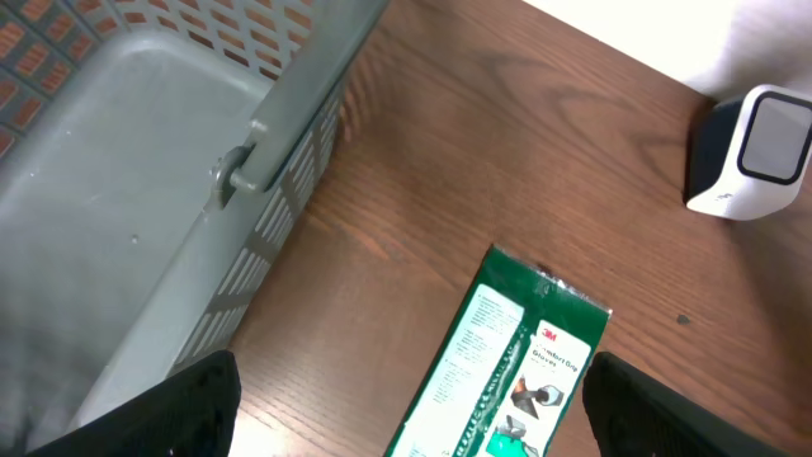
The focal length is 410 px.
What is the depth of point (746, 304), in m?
0.46
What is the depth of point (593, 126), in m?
0.47
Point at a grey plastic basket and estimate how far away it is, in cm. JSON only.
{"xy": [150, 211], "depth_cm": 36.1}
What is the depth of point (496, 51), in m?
0.47
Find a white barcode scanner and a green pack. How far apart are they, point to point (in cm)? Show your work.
White barcode scanner: at (754, 132), depth ≈ 40.8 cm
Green pack: at (489, 405), depth ≈ 38.3 cm
Difference in the image plane ≈ 37.6 cm
Depth difference = 40.8 - 38.3 = 2.5 cm
Straight-line distance = √(difference in the image plane² + depth difference²) = √(37.6² + 2.5²) = 37.7 cm
